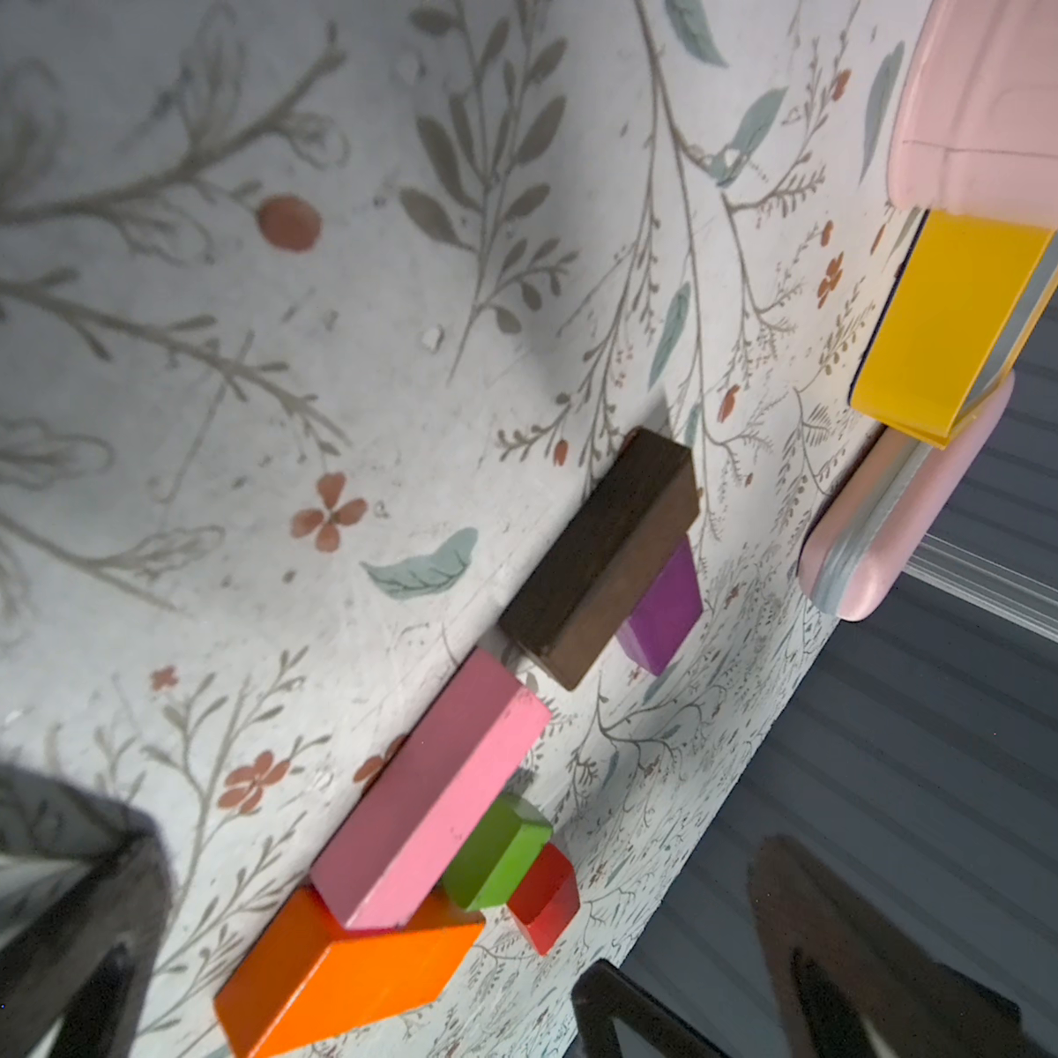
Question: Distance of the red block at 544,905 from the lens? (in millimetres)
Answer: 234 mm

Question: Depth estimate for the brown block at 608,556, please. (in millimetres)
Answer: 138 mm

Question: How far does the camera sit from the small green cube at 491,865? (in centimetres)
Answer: 17.2 cm

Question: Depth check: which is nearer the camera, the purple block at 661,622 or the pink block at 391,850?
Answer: the pink block

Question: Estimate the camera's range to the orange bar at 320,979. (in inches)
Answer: 4.9 in

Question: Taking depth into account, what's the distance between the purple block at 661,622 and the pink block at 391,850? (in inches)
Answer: 4.1 in

